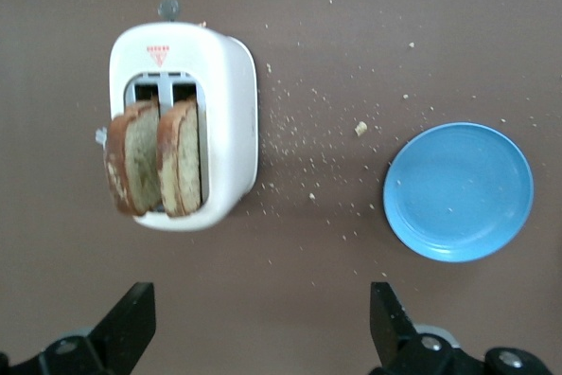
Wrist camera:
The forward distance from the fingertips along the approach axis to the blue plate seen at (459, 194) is 13.9 in.
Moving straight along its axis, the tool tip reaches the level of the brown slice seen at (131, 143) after 6.8 in.
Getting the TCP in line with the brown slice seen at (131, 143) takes 5.2 in left and 2.2 in up.
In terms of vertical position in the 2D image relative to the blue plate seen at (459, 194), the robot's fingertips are further down.
